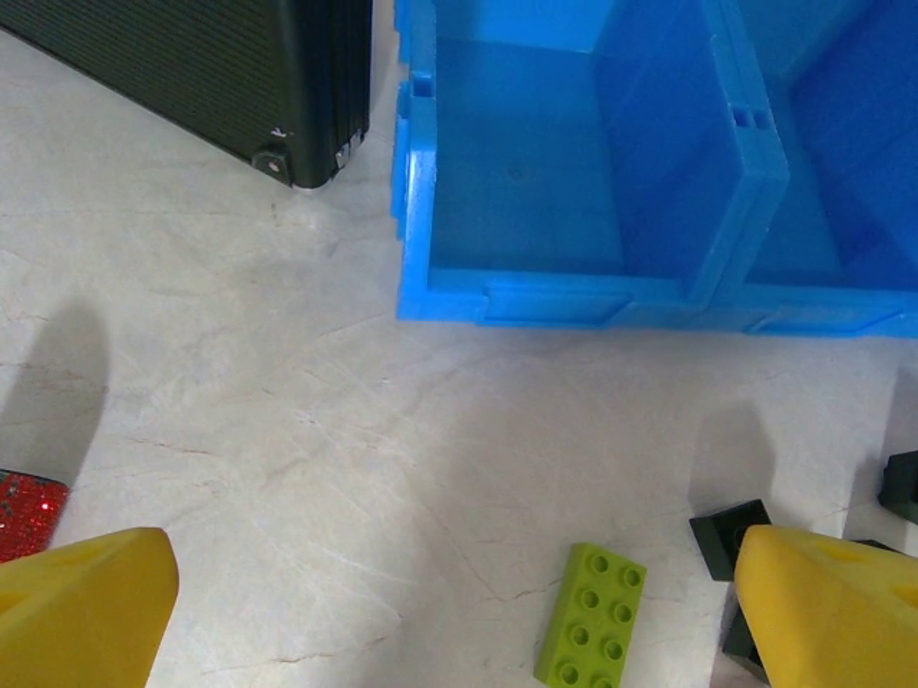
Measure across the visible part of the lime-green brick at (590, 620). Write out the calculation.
Real size: about 3.5 cm
Endpoints: (554, 610), (631, 631)
Size in the image = sqrt((631 - 554)^2 + (631 - 610)^2) = 80 px
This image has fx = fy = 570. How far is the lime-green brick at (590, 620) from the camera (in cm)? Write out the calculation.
Distance = focal length * real size / size in the image = 570 * 3.5 / 80 = 24.9 cm
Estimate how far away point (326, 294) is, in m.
0.308
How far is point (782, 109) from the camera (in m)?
0.412
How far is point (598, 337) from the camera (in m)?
0.324
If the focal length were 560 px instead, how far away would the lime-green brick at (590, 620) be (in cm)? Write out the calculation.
Distance = focal length * real size / size in the image = 560 * 3.5 / 80 = 24.5 cm
